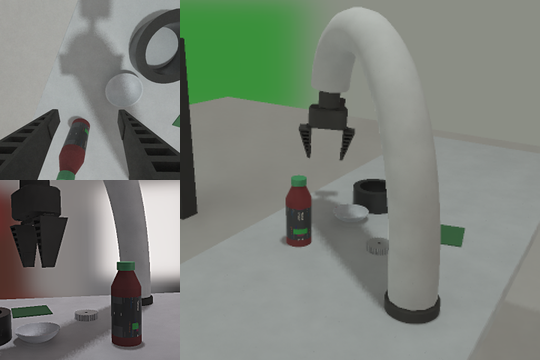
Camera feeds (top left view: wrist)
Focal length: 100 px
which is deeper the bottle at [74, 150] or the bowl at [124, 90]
The bowl.
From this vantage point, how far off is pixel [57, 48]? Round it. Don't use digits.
One hundred twelve centimetres.
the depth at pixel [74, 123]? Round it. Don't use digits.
Twenty-seven centimetres.
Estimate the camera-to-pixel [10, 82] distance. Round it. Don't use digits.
One hundred thirty-six centimetres.
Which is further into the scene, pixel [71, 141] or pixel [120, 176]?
Pixel [120, 176].
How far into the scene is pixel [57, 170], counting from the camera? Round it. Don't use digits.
Forty centimetres.
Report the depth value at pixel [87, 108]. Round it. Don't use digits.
Twenty-seven centimetres.
